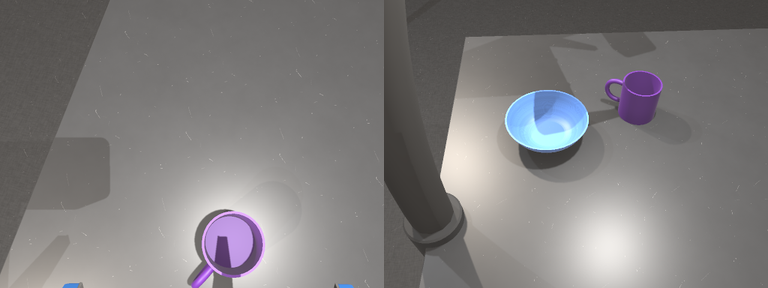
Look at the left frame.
Taking depth into account, what's the distance between the surface at <121, 103> and the mug seen at <231, 246>, in millimetres? Roughly is fine. Tell me briefly.
Around 287mm, point to point.
Taking depth into account, what's the distance between the surface at <262, 248> and the surface at <115, 156>, in millimetres? Roughly is fine. Tell me briefly.
Around 264mm, point to point.
Taking depth into account, what's the distance between the surface at <295, 227> and the surface at <30, 110>, in millimetres? Roughly is fine. Tell me briefly.
Around 1304mm, point to point.
Taking depth into account, what's the distance between the surface at <361, 95> and the surface at <373, 34>, in millimetres? Roughly is fine. Tell me briefly.
Around 122mm, point to point.
